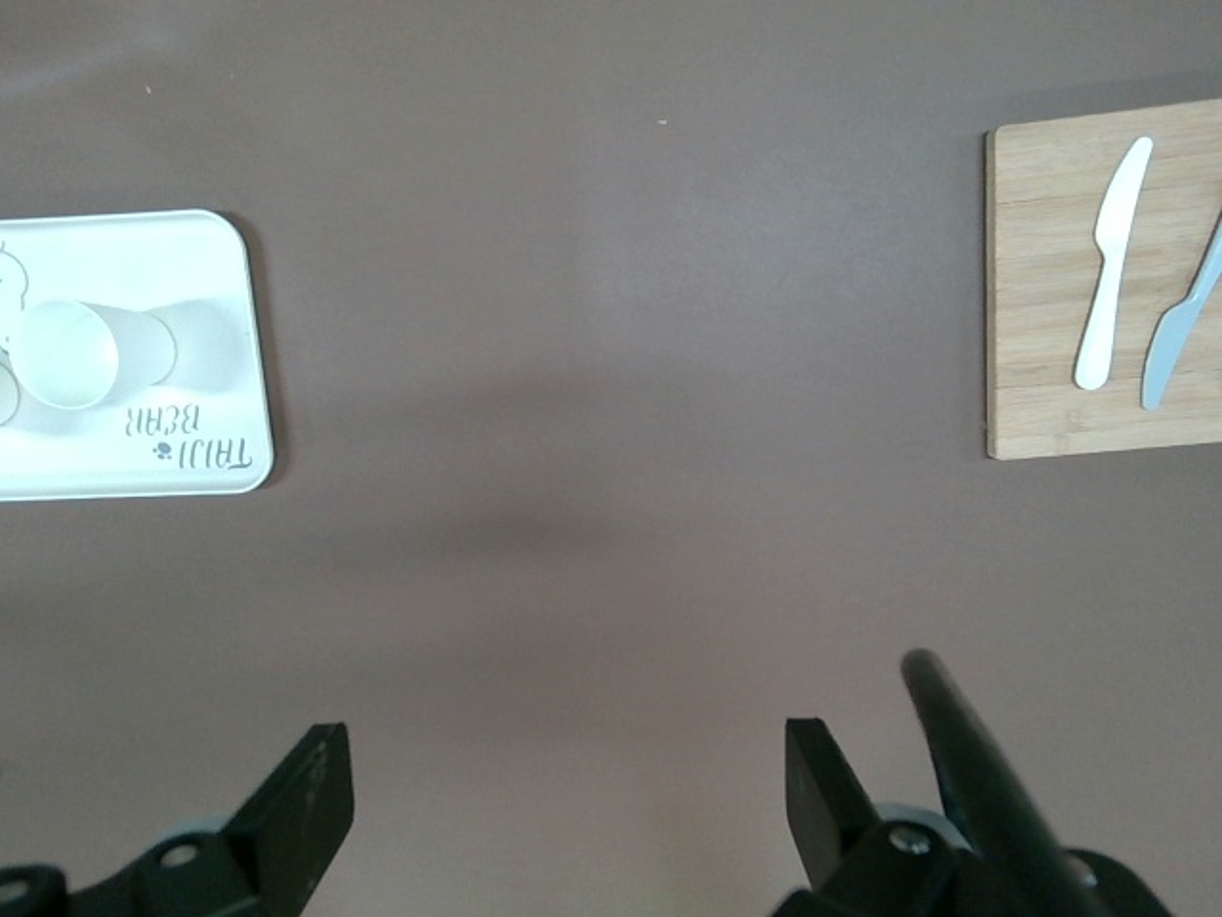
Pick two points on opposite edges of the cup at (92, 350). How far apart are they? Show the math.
Physical size ≈ 7.2 cm
Opposite edges: (92, 304), (92, 405)
Size in pixels = 405 − 304 = 101 px
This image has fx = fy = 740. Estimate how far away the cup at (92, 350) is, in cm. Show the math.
Depth = focal length × physical size ÷ size in pixels = 740 × 7.2 ÷ 101 = 52.8 cm
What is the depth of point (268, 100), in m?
0.542
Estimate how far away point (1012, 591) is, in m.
0.589
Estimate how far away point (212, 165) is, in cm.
55.3
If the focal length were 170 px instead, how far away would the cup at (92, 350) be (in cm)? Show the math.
Depth = focal length × physical size ÷ size in pixels = 170 × 7.2 ÷ 101 = 12.1 cm
